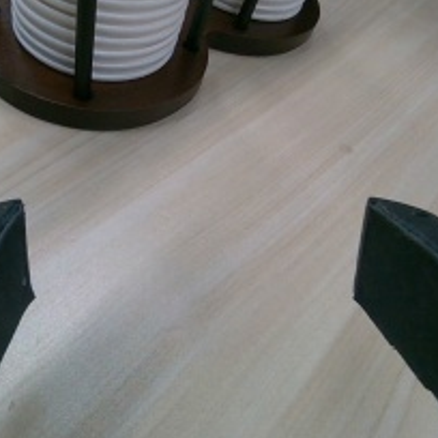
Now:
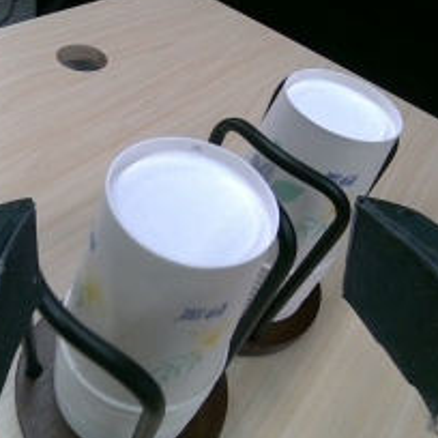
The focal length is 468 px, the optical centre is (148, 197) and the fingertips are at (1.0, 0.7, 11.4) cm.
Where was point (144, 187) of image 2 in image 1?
out of view
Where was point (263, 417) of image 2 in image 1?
[244, 97]
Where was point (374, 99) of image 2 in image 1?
out of view
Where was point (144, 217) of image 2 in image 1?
out of view
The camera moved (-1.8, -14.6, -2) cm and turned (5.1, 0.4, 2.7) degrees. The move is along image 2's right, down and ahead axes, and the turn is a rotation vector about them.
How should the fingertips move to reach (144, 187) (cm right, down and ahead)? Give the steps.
Match in image 1: out of view, so can't triangulate
Estimated depth ≈ 14.2 cm
Right of the camera = (x - centre x) × depth / focal length = (144 - 148) × 14.2 / 468 = -0.1 cm
Down from the camera = (y - centre y) × depth / focal length = (187 - 197) × 14.2 / 468 = -0.3 cm
Offset = (right, down, depth) - fingertips = (-0.1, -0.3, 14.2) - (1.0, 0.7, 11.4) = (-1.1, -1.0, 2.8) cm
Is that point where the fingertips would close? no
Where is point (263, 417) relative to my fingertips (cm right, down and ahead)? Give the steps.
Match in image 1: (244, 97)
Lens distortion: small
Without the rotation = (244, 97) rotated by (-5.1, -0.4, -2.7) degrees = (235, 136)
Shift in y = 136 - 417 = -281 px
Pixels from centre = 136 - 197 = -61 px
Depth = (focal length × move down - pixels from centre × move ahead) / shift = (468 × (-14.6) - (-61) × (-2)) / (-281) = (-6832.8 - 122) / (-281) = -6954.8 / (-281) = 24.8 cm
Right of the camera = (x - centre x) × depth / focal length = (263 - 148) × 24.8 / 468 = 6.1 cm
Down from the camera = (y - centre y) × depth / focal length = (417 - 197) × 24.8 / 468 = 11.7 cm
Offset = (right, down, depth) - fingertips = (6.1, 11.7, 24.8) - (1.0, 0.7, 11.4) = (5.1, 11.0, 13.4) cm
Is that point where the fingertips would close? no
